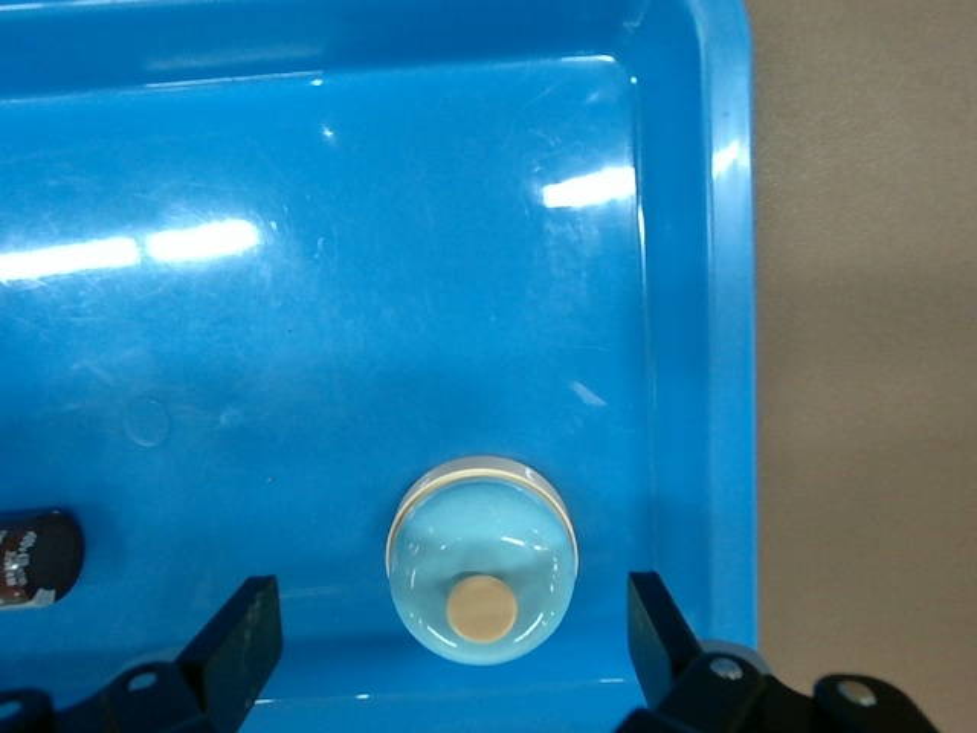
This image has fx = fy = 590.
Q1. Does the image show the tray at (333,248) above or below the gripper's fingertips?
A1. above

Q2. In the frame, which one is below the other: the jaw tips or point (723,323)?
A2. the jaw tips

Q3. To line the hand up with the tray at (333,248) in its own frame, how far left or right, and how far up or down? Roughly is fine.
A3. left 2in, then up 4in

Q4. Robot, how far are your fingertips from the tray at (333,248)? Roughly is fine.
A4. 4in

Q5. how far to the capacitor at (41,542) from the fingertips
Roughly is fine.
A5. 5in

